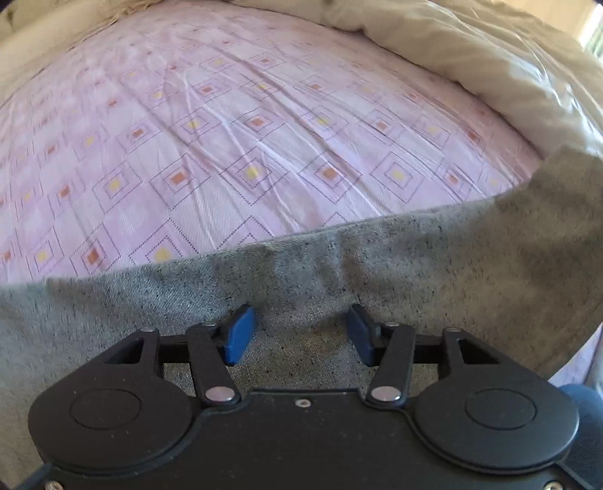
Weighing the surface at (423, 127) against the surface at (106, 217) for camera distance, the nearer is the surface at (106, 217).
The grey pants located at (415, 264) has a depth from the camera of 14.9 cm.
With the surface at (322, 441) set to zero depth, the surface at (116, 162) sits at 13.4 cm.
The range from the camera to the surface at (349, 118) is 22.8 cm.
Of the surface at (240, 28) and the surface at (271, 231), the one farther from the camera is the surface at (240, 28).
